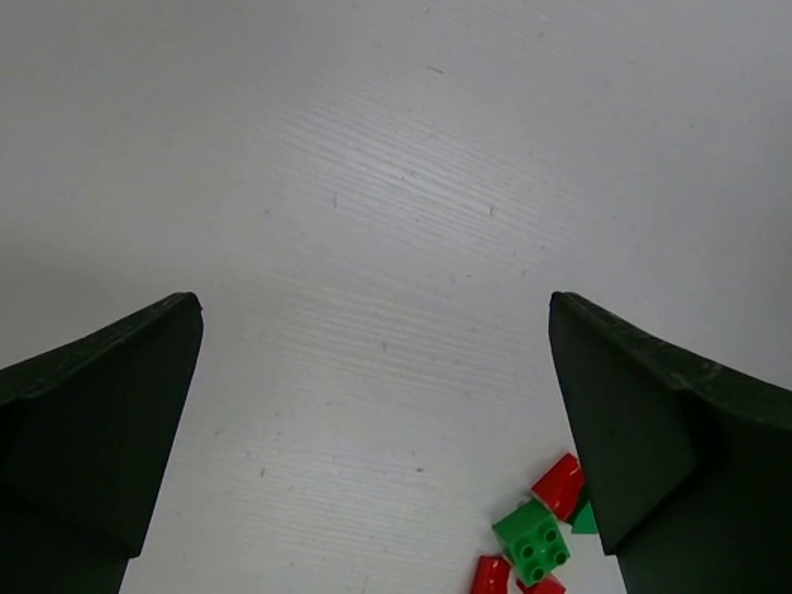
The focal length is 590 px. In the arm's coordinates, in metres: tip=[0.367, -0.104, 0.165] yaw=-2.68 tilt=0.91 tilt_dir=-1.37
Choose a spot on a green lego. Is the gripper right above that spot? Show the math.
Green lego: at (528, 534)
Going straight down, the gripper lands at: (287, 268)
Error right in the picture ≈ 0.129 m
Error up in the picture ≈ -0.151 m
Picture right, in the arm's axes = (cos(yaw), sin(yaw)) = (cos(-2.68), sin(-2.68)) = (-0.895, -0.445)
Picture up, in the arm's axes = (-sin(yaw), cos(yaw)) = (0.445, -0.895)
Move = error right × picture right + error up × picture up = 0.129 × (-0.895, -0.445) + (-0.151) × (0.445, -0.895) = (-0.183, 0.078) m
Goal = tip + move = (0.367, -0.104) + (-0.183, 0.078) = (0.184, -0.026) m
Distance to move = √((-0.183)² + 0.078²) = 0.199 m
Lined up (within 0.02 m)? 0.199 ≥ 0.02, so no
